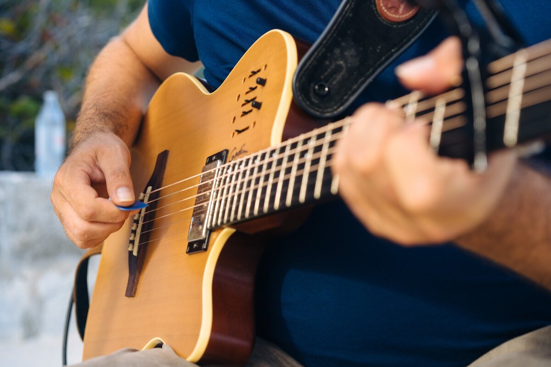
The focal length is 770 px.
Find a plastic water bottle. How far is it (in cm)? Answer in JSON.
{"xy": [49, 136], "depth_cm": 149.2}
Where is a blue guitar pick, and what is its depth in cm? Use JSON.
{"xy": [133, 206], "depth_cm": 69.6}
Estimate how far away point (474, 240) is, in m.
0.465
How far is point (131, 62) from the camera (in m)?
0.936
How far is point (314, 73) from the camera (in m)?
0.567
